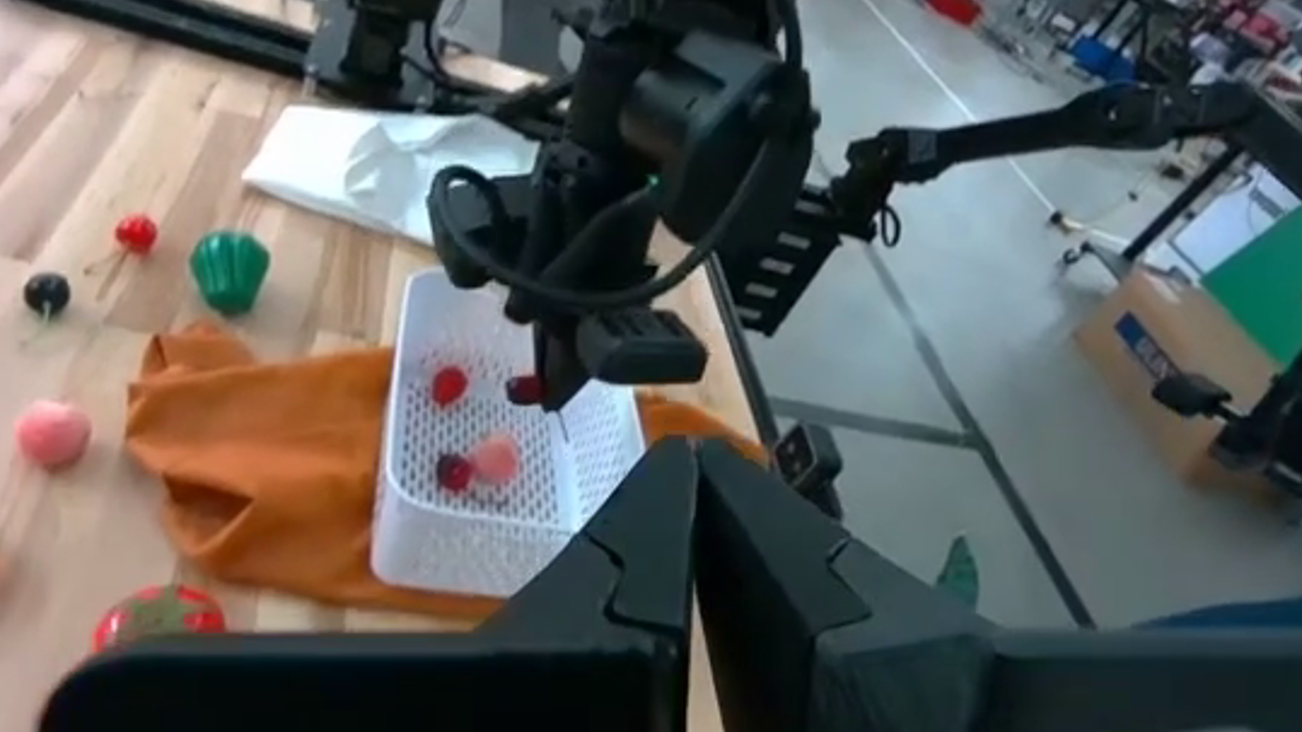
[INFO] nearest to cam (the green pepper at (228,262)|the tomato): the tomato
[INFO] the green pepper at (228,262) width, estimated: 4.7 centimetres
